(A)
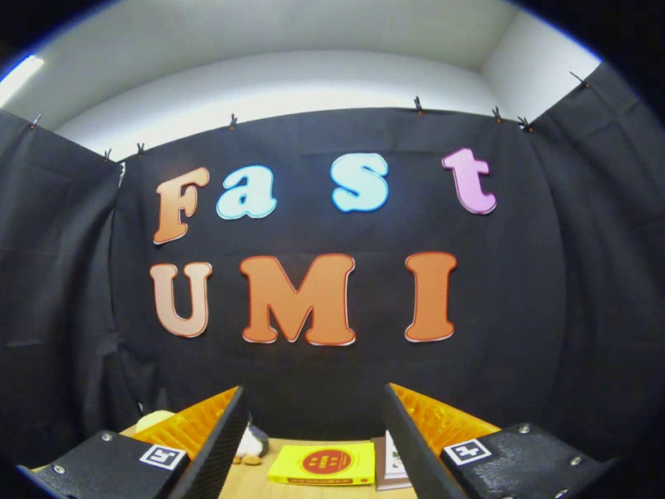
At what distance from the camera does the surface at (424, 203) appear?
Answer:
Measured from the camera, the surface at (424, 203) is 84.9 cm away.
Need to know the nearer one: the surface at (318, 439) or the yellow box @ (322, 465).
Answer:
Comparing the surface at (318, 439) with the yellow box @ (322, 465), the nearer to the camera is the yellow box @ (322, 465).
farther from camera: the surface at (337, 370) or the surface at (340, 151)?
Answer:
For the surface at (337, 370) versus the surface at (340, 151), the deeper object is the surface at (340, 151).
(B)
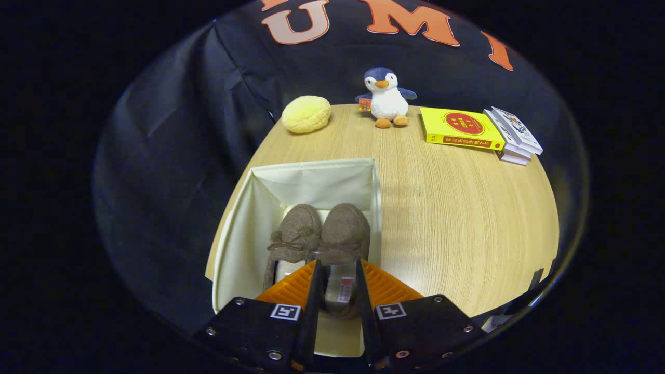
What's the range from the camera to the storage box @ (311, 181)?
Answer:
The range from the camera to the storage box @ (311, 181) is 25.9 cm.
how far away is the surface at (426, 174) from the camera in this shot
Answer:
The surface at (426, 174) sits 38.1 cm from the camera.
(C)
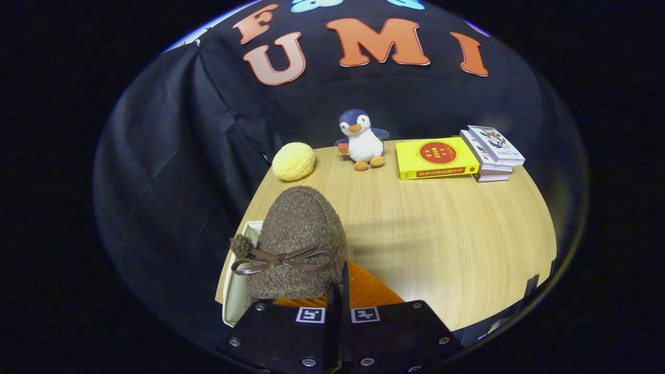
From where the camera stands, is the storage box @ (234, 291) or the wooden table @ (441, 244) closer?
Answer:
Between the storage box @ (234, 291) and the wooden table @ (441, 244), the one closer to the camera is the storage box.
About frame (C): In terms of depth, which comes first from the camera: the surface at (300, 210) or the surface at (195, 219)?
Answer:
Comparing how far the surface at (300, 210) and the surface at (195, 219) are from the camera, the nearer is the surface at (300, 210).
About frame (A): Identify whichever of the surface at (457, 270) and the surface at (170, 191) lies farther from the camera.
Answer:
Looking at the surface at (457, 270) and the surface at (170, 191), the one further back is the surface at (170, 191).
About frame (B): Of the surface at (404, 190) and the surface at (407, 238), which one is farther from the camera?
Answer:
From the camera's viewpoint, the farther of the surface at (407, 238) and the surface at (404, 190) is the surface at (404, 190).
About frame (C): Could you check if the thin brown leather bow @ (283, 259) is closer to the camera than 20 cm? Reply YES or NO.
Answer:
YES.
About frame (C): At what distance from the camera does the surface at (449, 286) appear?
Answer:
Relative to the camera, the surface at (449, 286) sits at a depth of 26.2 cm.
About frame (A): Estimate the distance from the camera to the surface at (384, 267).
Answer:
The surface at (384, 267) sits 81.8 cm from the camera.
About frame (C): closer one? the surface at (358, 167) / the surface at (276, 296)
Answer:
Of the surface at (358, 167) and the surface at (276, 296), the one in front from the camera's view is the surface at (276, 296).
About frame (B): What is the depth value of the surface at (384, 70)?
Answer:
Relative to the camera, the surface at (384, 70) sits at a depth of 36.1 cm.
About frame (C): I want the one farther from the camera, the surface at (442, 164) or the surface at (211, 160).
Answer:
When the surface at (442, 164) and the surface at (211, 160) are compared by camera distance, the farther is the surface at (211, 160).
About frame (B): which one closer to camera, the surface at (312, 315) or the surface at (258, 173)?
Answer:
For the surface at (312, 315) versus the surface at (258, 173), closer to the camera is the surface at (312, 315).
